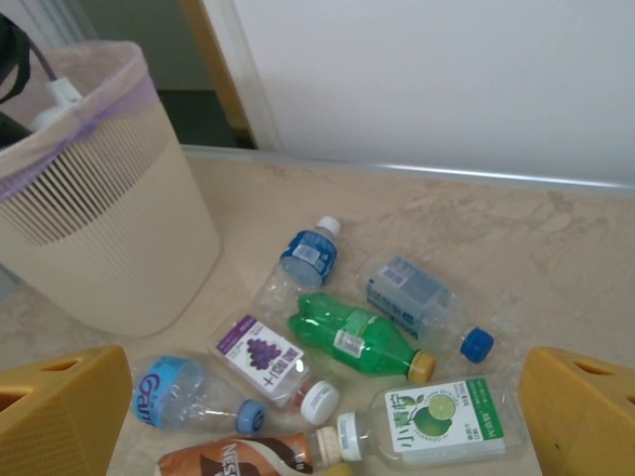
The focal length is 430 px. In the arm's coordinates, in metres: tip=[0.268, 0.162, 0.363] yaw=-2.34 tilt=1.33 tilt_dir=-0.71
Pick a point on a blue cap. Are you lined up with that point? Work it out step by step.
Blue cap: at (475, 342)
Spot straight below the gripper: below the image
Offset right in the image ≈ 0.081 m
Offset up in the image ≈ 0.184 m
Image right, in the arm's axes = (cos(yaw), sin(yaw)) = (cos(-2.34), sin(-2.34)) = (-0.696, -0.718)
Image up, in the arm's axes = (-sin(yaw), cos(yaw)) = (0.718, -0.696)
Move = offset right × image right + offset up × image up = 0.081 × (-0.696, -0.718) + 0.184 × (0.718, -0.696) = (0.076, -0.186) m
New position = tip + move = (0.268, 0.162) + (0.076, -0.186) = (0.344, -0.024) m
Length of the move = √(0.076² + (-0.186)²) = 0.201 m
Lined up (within 0.02 m)? 0.201 ≥ 0.02, so no
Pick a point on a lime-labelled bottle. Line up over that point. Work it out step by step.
Lime-labelled bottle: at (442, 423)
Spot straight below the gripper: below the image
Offset right in the image ≈ 0.036 m
Offset up in the image ≈ 0.110 m
Image right, in the arm's axes = (cos(yaw), sin(yaw)) = (cos(-2.34), sin(-2.34)) = (-0.696, -0.718)
Image up, in the arm's axes = (-sin(yaw), cos(yaw)) = (0.718, -0.696)
Move = offset right × image right + offset up × image up = 0.036 × (-0.696, -0.718) + 0.110 × (0.718, -0.696) = (0.054, -0.102) m
New position = tip + move = (0.268, 0.162) + (0.054, -0.102) = (0.322, 0.060) m
Length of the move = √(0.054² + (-0.102)²) = 0.115 m
Already lined up (within 0.02 m)? 0.115 ≥ 0.02, so no
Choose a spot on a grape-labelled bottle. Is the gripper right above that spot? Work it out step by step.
Grape-labelled bottle: at (264, 352)
Spot straight below the gripper: below the image
Offset right in the image ≈ -0.135 m
Offset up in the image ≈ 0.197 m
Image right, in the arm's axes = (cos(yaw), sin(yaw)) = (cos(-2.34), sin(-2.34)) = (-0.696, -0.718)
Image up, in the arm's axes = (-sin(yaw), cos(yaw)) = (0.718, -0.696)
Move = offset right × image right + offset up × image up = -0.135 × (-0.696, -0.718) + 0.197 × (0.718, -0.696) = (0.235, -0.040) m
New position = tip + move = (0.268, 0.162) + (0.235, -0.040) = (0.503, 0.122) m
Length of the move = √(0.235² + (-0.040)²) = 0.238 m
Lined up (within 0.02 m)? 0.238 ≥ 0.02, so no
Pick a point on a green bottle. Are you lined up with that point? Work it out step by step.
Green bottle: at (356, 335)
Spot straight below the gripper: below the image
Offset right in the image ≈ -0.033 m
Offset up in the image ≈ 0.192 m
Image right, in the arm's axes = (cos(yaw), sin(yaw)) = (cos(-2.34), sin(-2.34)) = (-0.696, -0.718)
Image up, in the arm's axes = (-sin(yaw), cos(yaw)) = (0.718, -0.696)
Move = offset right × image right + offset up × image up = -0.033 × (-0.696, -0.718) + 0.192 × (0.718, -0.696) = (0.161, -0.110) m
New position = tip + move = (0.268, 0.162) + (0.161, -0.110) = (0.429, 0.052) m
Length of the move = √(0.161² + (-0.110)²) = 0.195 m
Lined up (within 0.02 m)? 0.195 ≥ 0.02, so no
